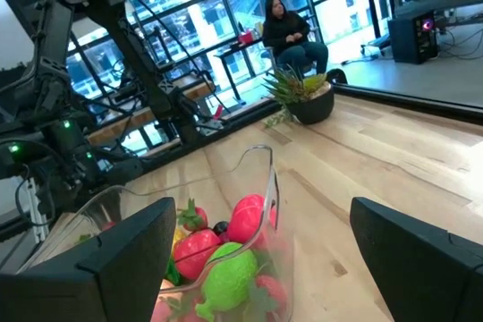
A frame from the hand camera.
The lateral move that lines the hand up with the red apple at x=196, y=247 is 59 mm to the left.
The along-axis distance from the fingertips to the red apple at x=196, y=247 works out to 155 mm.
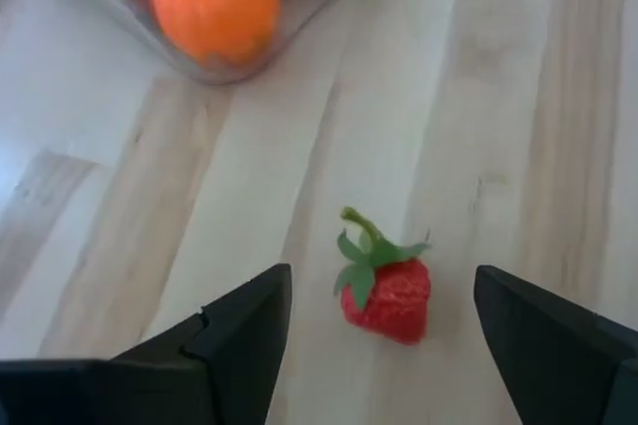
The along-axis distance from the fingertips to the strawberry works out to 14 mm.
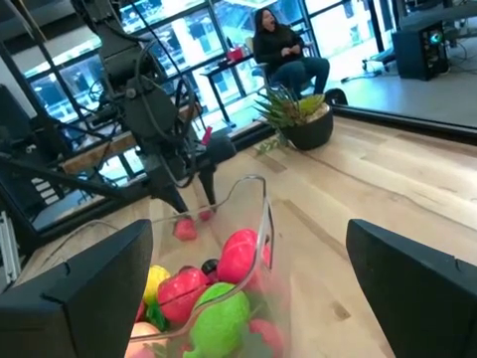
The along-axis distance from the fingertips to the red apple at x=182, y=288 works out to 152 mm.
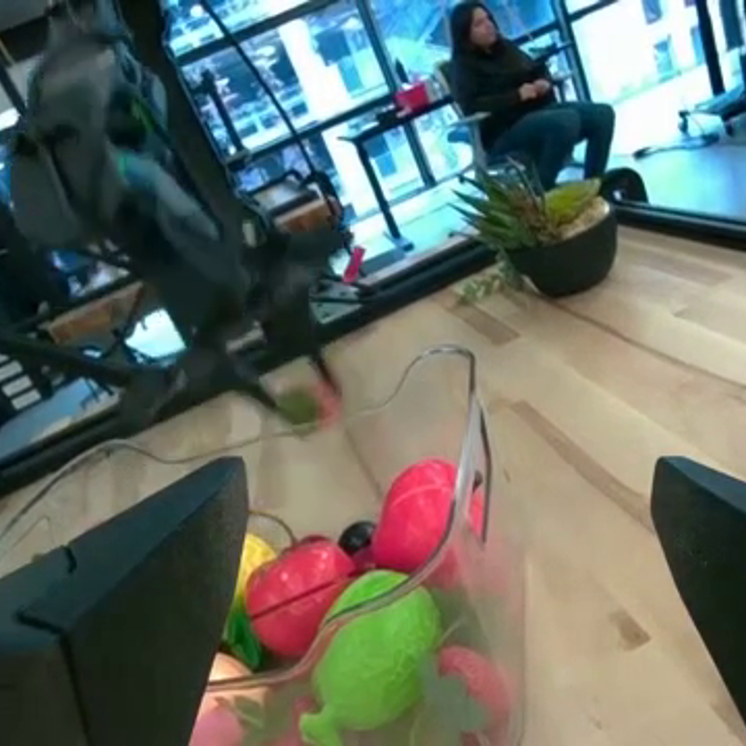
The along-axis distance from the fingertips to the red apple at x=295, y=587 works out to 152 mm.
